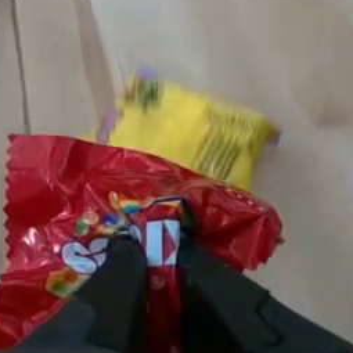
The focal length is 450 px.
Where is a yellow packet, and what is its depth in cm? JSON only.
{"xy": [190, 133], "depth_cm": 18.2}
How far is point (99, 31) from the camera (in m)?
0.248
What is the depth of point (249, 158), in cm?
17.8
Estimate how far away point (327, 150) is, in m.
0.201
